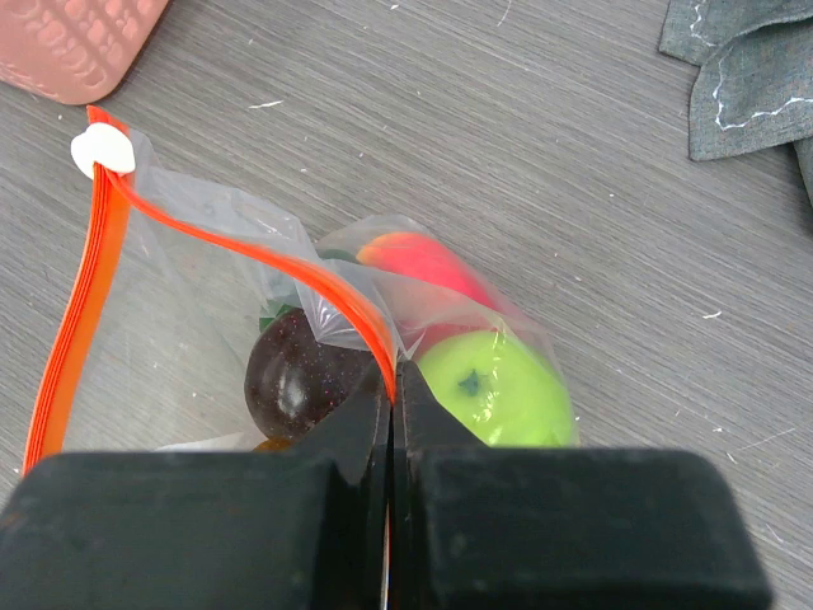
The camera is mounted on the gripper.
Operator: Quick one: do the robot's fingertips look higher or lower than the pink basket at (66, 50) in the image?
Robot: Lower.
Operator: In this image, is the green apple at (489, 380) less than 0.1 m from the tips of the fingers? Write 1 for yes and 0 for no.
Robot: 1
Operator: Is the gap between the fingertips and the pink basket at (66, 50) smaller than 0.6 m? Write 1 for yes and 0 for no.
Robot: 1
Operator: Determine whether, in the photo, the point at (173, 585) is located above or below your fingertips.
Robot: Below.
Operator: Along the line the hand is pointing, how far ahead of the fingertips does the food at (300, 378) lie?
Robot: 0.024 m.
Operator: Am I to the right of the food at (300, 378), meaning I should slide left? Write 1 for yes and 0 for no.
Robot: 1
